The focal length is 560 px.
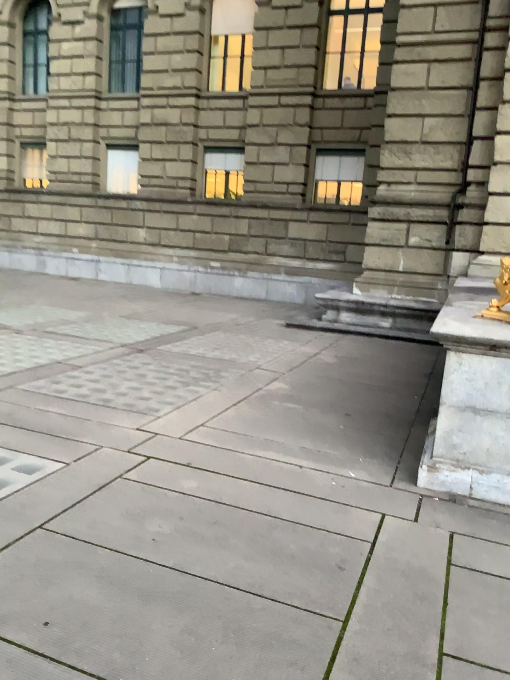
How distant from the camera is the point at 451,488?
388 centimetres

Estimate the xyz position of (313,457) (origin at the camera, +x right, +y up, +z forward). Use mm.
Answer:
(465, -973, 4414)

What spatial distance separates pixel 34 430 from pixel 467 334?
3313 millimetres

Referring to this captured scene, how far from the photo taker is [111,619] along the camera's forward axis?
7.79 ft

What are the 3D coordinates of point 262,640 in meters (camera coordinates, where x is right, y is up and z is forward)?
(0.04, -1.26, 2.30)

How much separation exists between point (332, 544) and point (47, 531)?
5.04ft

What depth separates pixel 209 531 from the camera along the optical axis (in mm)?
3150

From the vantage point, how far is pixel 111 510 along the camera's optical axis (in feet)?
10.8

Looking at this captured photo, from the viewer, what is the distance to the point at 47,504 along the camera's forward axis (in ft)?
10.8

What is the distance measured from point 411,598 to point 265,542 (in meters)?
0.81

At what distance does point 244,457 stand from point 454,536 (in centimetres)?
161

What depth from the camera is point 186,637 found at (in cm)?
229

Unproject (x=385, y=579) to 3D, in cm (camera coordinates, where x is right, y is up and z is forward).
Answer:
(65, -123, 281)

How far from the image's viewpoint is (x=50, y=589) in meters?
2.52

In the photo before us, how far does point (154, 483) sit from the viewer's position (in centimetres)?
369

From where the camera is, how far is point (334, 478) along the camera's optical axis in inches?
158
